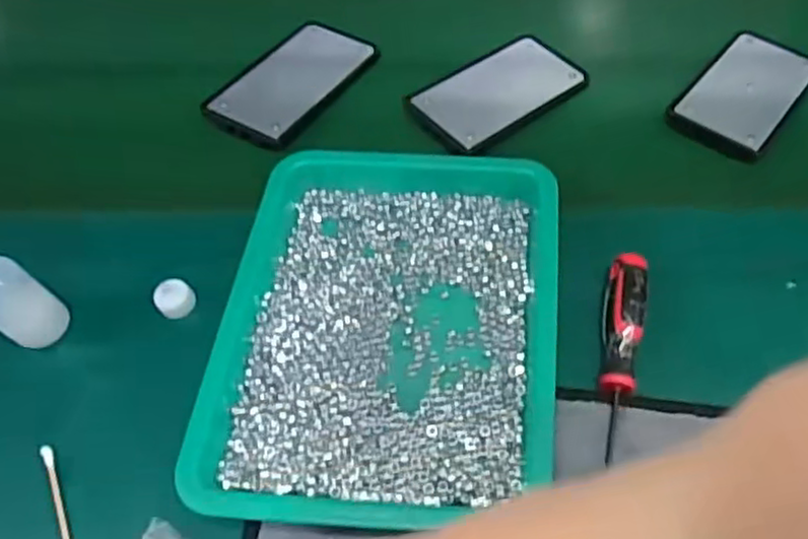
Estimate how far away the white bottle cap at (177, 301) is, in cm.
40.8
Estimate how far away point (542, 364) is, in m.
0.382
